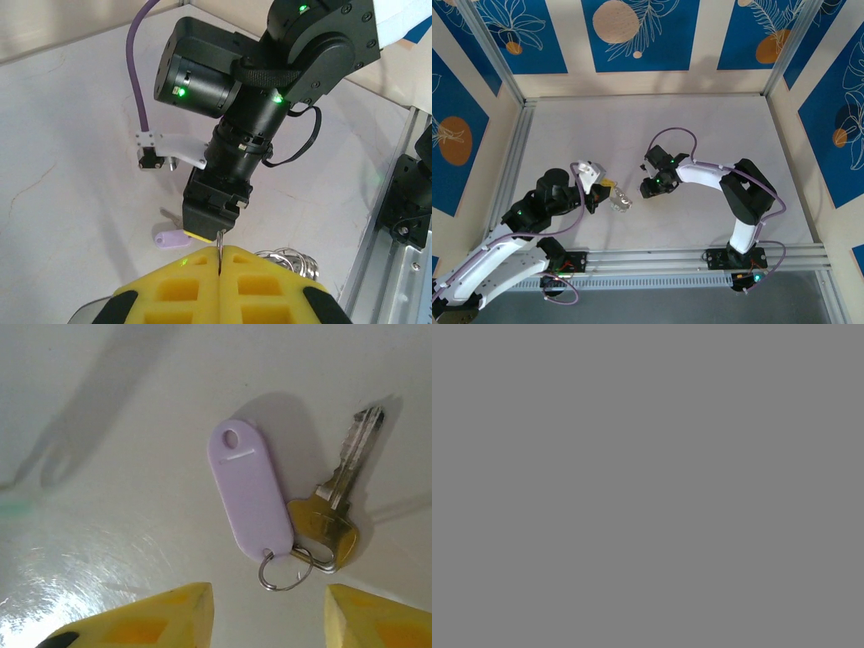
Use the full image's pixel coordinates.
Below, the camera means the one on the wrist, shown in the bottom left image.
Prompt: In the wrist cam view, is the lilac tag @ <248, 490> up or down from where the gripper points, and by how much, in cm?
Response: 2.2 centimetres up

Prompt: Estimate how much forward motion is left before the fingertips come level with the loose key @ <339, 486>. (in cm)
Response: 1.7 centimetres

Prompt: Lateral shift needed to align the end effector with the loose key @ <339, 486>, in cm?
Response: 2.0 centimetres to the right

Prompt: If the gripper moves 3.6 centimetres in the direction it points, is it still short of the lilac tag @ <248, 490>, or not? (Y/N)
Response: N

